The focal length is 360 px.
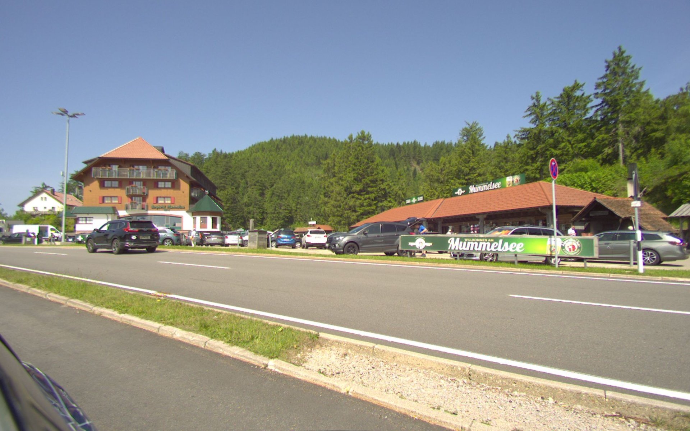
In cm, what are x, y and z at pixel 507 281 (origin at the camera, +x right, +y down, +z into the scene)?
(388, 151, 831)

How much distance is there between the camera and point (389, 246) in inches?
661

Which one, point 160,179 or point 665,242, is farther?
point 160,179

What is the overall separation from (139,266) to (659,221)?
29.9 m

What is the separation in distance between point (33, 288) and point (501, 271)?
435 inches

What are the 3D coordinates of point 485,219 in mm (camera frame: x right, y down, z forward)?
(14075, 547, 34575)

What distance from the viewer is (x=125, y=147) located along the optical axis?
6696 cm

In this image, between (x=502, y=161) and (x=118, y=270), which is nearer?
(x=118, y=270)

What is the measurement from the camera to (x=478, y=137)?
227ft

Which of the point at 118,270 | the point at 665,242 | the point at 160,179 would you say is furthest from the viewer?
the point at 160,179

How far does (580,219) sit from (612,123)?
1465 inches

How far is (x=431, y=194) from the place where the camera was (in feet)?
239

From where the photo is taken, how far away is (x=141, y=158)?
66196 millimetres

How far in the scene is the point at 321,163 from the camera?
75.7m

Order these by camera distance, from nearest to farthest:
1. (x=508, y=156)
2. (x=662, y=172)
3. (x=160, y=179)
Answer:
(x=662, y=172) < (x=160, y=179) < (x=508, y=156)

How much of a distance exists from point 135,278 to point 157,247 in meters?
8.51

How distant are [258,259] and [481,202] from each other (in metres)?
28.4

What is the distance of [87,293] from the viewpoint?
21.6ft

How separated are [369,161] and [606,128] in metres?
40.3

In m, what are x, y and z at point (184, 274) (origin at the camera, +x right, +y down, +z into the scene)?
(-4.26, 1.61, 9.85)

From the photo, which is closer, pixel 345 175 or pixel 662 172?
pixel 662 172

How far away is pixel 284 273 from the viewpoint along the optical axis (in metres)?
10.0

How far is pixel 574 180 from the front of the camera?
124 feet
